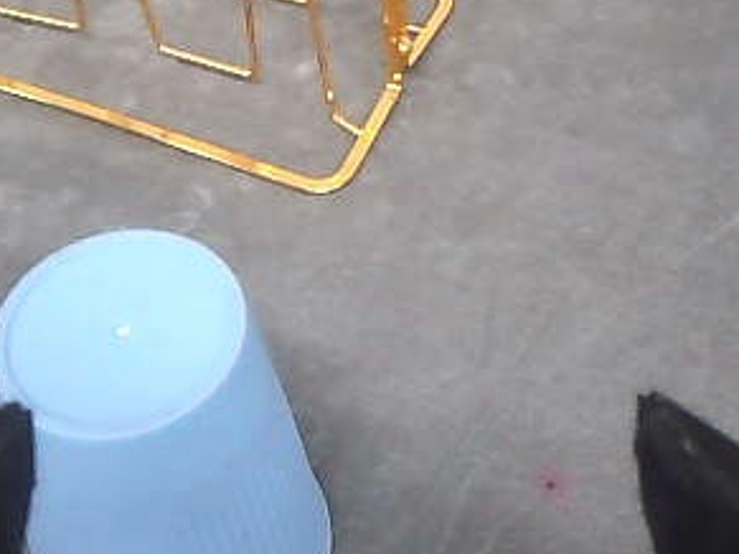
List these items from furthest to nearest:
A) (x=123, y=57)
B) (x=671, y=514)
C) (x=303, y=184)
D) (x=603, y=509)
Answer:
(x=123, y=57), (x=303, y=184), (x=603, y=509), (x=671, y=514)

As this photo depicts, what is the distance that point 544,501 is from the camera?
341 mm

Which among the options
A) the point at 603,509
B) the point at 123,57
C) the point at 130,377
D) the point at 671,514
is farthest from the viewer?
the point at 123,57

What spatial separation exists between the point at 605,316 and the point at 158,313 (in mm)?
177

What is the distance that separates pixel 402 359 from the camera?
0.371 meters

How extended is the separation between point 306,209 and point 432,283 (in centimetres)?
5.6

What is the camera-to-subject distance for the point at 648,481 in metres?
0.124

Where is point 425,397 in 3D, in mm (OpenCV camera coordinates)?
(17, 37, 363)

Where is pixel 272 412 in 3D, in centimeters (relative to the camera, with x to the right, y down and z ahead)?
(-2.3, 3.2, 27.5)

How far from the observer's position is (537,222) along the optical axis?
0.404 meters

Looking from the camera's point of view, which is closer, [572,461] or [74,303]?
[74,303]

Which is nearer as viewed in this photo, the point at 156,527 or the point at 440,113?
the point at 156,527

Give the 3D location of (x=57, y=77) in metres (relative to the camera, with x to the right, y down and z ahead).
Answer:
(-0.127, -0.081, 0.456)

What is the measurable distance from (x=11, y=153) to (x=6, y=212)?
0.029 m

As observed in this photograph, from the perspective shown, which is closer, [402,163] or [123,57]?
[402,163]

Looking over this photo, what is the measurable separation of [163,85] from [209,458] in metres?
0.237

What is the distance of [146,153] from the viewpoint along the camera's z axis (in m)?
0.429

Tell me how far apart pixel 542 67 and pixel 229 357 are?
24.8cm

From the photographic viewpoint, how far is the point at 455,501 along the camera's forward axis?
0.342 meters

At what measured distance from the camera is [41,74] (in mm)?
458

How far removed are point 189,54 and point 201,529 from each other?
24.6 cm

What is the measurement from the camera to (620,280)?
0.388 metres

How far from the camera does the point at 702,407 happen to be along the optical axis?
35.9 cm
